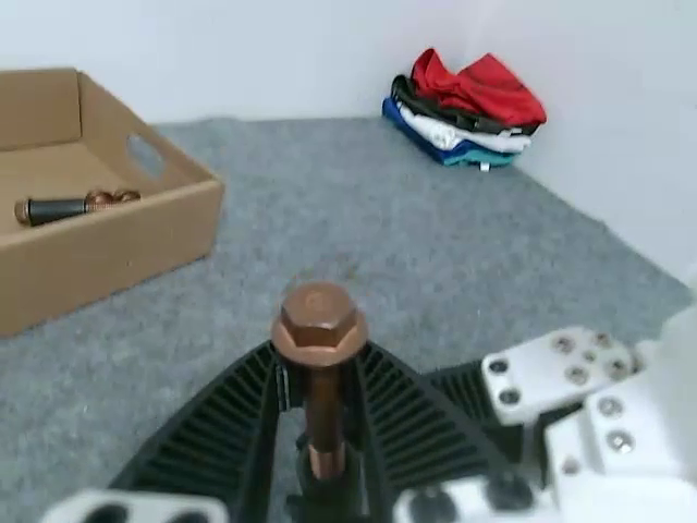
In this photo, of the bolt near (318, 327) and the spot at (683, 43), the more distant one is the spot at (683, 43).
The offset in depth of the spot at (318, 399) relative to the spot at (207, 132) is -0.41 metres.
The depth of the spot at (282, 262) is 0.40 metres.
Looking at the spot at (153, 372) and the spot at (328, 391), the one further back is the spot at (153, 372).
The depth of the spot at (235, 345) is 0.32 metres.
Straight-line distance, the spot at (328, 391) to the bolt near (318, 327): 0.02 metres.
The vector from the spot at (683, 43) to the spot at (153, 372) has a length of 0.64 metres.
